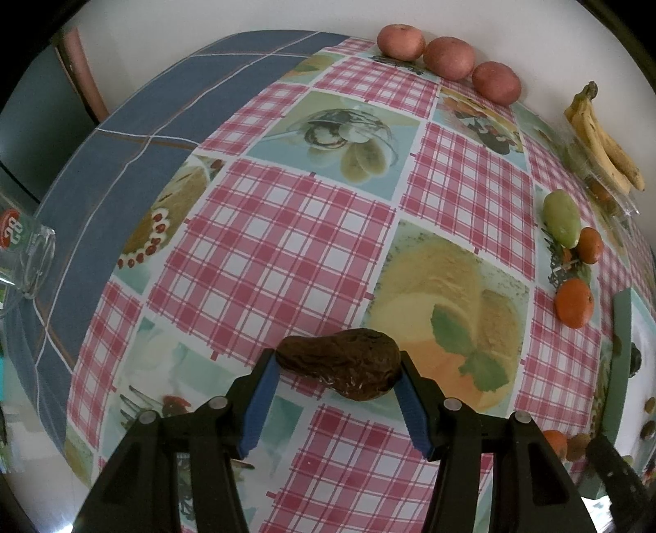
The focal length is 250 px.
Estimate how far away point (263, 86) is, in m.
0.204
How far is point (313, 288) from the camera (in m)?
0.138
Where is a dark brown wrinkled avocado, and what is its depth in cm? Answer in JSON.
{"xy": [358, 363], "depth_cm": 10.2}
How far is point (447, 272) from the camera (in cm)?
14.6
